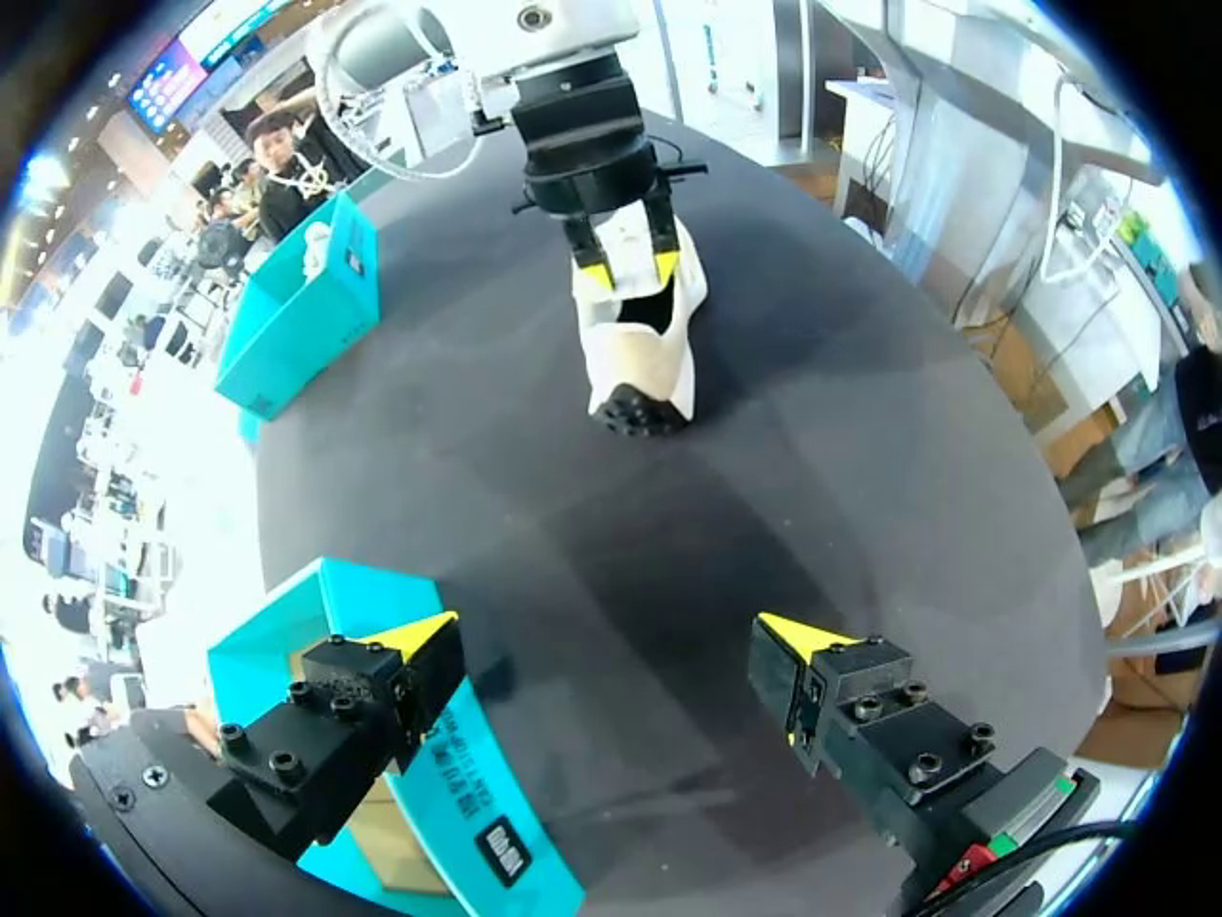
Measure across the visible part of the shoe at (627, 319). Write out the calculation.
True size: about 9.1 cm
Edges: (579, 319), (690, 319)
Size in the image = 690 - 579 = 111 px
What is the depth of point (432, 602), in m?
0.342
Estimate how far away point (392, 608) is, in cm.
28.3
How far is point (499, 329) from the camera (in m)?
0.450
